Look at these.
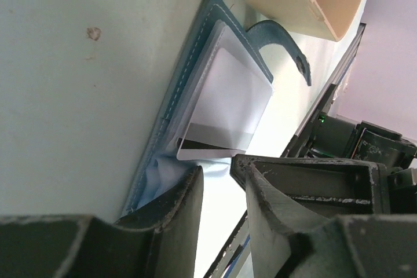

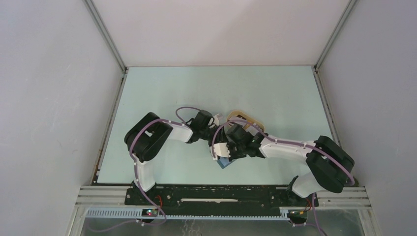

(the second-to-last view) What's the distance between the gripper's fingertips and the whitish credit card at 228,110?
About 36 mm.
